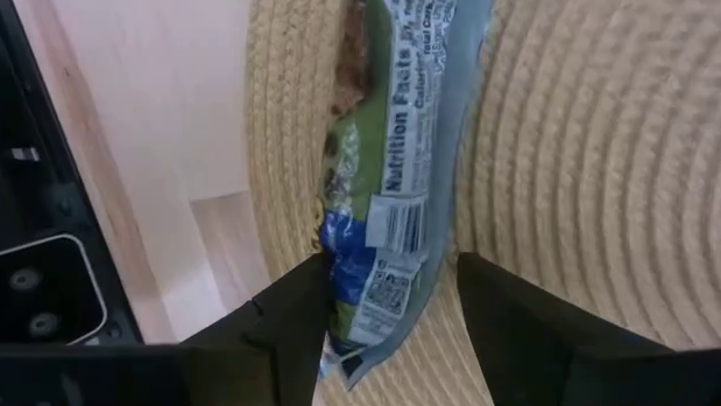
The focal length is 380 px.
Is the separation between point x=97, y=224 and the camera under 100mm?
No
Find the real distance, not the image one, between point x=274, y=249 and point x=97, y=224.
Roughly 8cm in a straight line.
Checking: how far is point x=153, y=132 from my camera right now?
About 13cm from the camera.
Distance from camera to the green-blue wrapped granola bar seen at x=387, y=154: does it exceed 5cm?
Yes
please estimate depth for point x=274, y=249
Its depth is about 13cm.
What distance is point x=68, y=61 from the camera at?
Roughly 14cm from the viewpoint.
